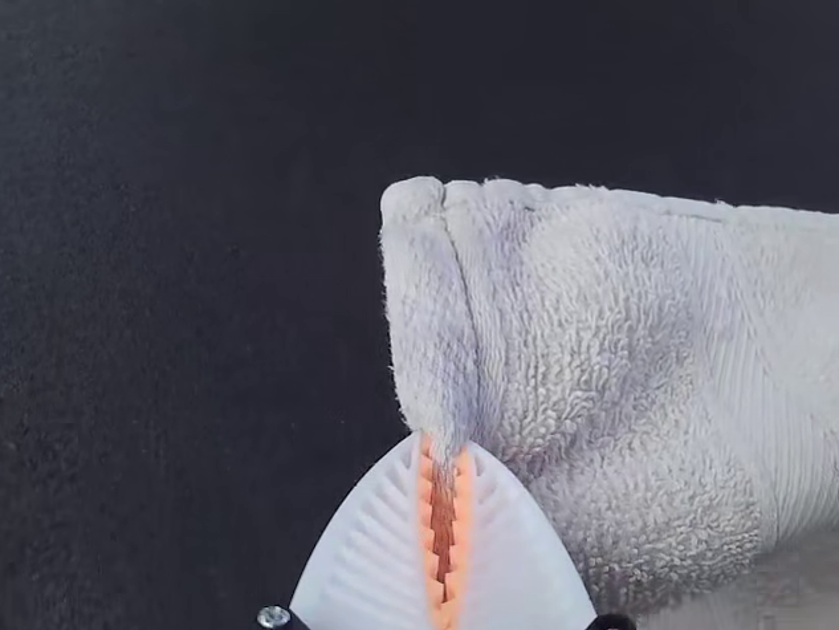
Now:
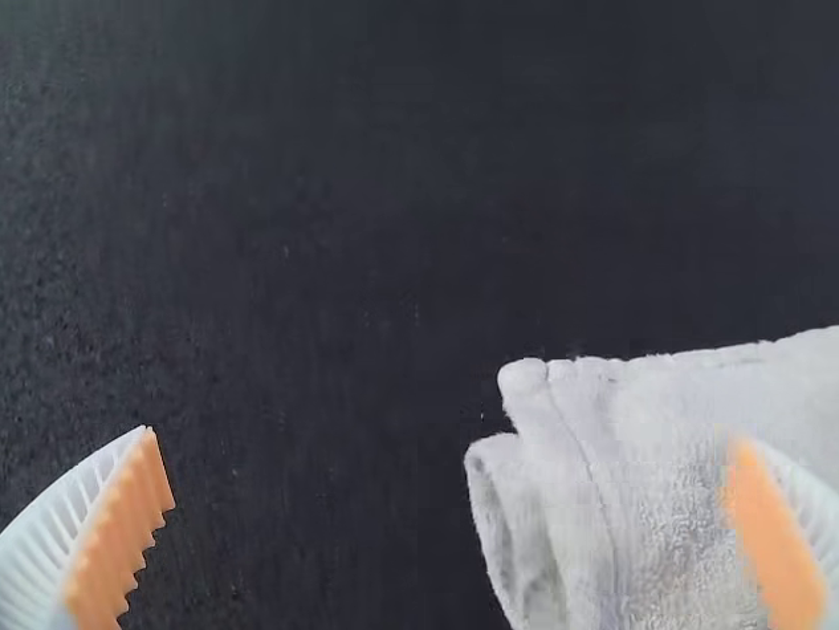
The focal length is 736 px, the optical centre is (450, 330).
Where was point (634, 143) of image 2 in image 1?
[621, 171]
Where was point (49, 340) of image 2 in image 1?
[17, 452]
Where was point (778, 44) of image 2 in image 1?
[770, 30]
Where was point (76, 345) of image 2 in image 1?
[44, 458]
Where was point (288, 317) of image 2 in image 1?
[257, 417]
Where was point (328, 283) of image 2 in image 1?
[295, 374]
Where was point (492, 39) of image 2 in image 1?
[457, 55]
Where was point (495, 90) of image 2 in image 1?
[463, 120]
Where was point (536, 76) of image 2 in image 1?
[508, 97]
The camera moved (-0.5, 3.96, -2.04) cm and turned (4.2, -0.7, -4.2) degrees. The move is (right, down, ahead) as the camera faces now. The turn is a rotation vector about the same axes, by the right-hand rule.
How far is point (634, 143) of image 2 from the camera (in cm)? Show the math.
Match in image 1: (621, 171)
Lens distortion: too large to triangulate
Depth ≈ 27.0 cm
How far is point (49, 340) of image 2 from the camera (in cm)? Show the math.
Match in image 1: (17, 452)
Lens distortion: too large to triangulate
Depth ≈ 21.1 cm
